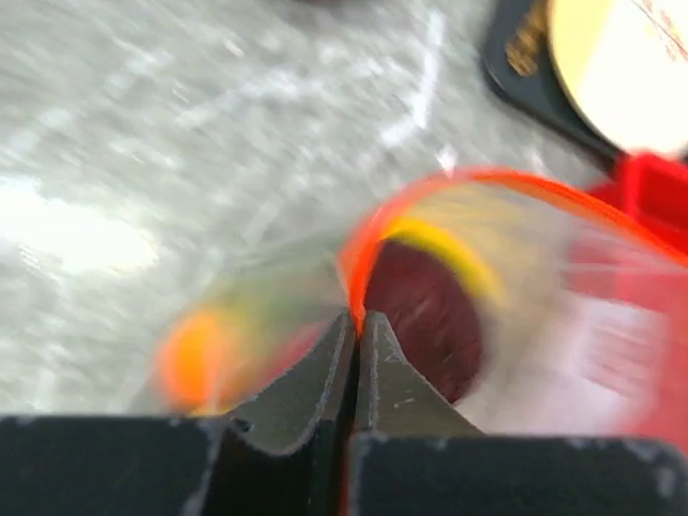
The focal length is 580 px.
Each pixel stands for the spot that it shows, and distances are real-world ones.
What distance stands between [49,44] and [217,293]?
182mm

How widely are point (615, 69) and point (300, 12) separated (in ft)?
0.968

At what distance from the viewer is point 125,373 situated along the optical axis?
1.165ft

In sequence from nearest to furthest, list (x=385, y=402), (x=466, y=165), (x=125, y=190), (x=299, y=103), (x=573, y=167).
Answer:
(x=385, y=402)
(x=125, y=190)
(x=299, y=103)
(x=466, y=165)
(x=573, y=167)

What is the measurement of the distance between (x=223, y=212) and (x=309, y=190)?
62 mm

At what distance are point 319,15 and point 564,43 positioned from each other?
0.220 meters

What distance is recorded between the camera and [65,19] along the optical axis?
363 millimetres

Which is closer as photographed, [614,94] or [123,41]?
[123,41]

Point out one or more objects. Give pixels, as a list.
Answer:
- orange fruit [192, 354]
- plum [422, 317]

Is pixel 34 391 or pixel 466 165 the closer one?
pixel 34 391

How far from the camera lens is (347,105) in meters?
0.421

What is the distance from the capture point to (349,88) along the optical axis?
1.389ft

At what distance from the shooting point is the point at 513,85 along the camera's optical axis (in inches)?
18.59

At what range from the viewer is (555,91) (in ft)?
1.595

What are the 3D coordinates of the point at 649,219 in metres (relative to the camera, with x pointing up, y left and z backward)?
(0.035, -0.280, -0.504)

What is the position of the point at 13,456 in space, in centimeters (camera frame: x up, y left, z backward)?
(-1.1, 1.9, -3.4)

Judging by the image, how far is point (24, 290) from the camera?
342 millimetres

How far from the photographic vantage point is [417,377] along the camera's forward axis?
0.320 ft
